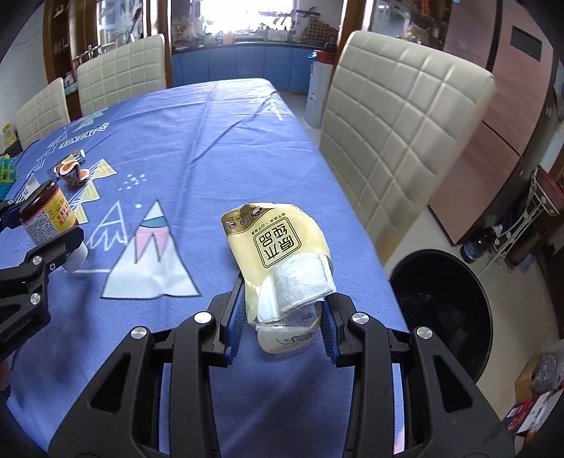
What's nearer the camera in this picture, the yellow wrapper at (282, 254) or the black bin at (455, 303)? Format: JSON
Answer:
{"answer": "yellow wrapper"}
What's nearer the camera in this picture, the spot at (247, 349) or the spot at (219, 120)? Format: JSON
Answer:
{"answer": "spot at (247, 349)"}
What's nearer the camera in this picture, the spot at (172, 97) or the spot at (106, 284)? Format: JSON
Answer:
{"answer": "spot at (106, 284)"}
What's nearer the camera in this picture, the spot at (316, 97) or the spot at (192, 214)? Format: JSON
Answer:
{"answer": "spot at (192, 214)"}
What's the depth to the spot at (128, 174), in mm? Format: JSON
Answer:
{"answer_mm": 212}
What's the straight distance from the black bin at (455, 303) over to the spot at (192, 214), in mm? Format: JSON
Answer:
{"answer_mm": 398}
